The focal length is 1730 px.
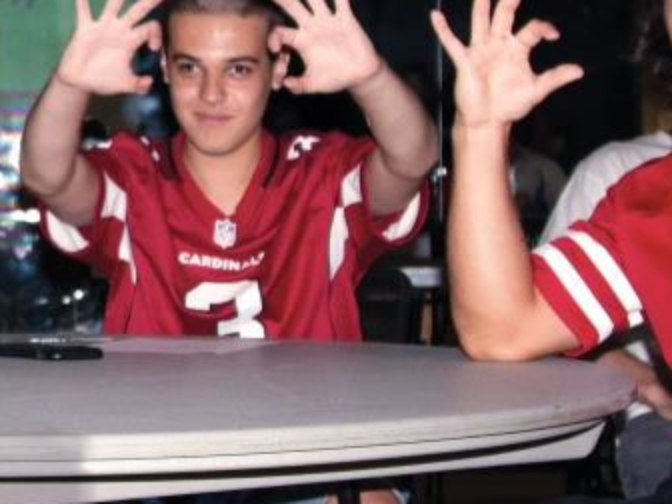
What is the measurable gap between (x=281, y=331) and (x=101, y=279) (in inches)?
16.2

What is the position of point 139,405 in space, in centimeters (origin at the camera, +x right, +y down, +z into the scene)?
(-17, 13, 146)

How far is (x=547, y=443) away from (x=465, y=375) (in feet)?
0.57

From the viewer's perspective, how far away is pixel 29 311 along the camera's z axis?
6.30 m

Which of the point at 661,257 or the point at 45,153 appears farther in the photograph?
the point at 45,153

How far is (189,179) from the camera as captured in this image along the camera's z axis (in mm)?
2648

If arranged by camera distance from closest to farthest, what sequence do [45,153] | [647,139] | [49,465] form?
1. [49,465]
2. [45,153]
3. [647,139]

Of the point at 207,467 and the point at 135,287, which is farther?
the point at 135,287

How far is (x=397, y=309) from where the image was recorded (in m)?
2.78

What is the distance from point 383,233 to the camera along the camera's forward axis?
8.78ft

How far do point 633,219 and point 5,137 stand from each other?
14.6ft

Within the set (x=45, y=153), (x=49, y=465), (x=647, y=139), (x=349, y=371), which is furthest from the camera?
(x=647, y=139)

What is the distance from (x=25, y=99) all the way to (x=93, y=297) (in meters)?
3.44

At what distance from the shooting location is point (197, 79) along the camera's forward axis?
2616 mm

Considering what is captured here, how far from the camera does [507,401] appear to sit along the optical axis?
153cm

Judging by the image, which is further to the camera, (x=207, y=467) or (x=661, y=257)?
(x=661, y=257)

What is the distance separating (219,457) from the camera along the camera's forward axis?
1.30 metres

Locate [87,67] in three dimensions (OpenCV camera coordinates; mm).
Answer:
(-345, -257, 2384)

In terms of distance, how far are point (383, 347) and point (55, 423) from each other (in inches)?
36.2

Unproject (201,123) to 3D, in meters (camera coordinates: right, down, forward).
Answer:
(-0.20, -0.19, 2.60)

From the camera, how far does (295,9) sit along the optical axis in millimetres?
2293

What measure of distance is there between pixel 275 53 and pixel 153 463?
148 cm

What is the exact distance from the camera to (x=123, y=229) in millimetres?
2651
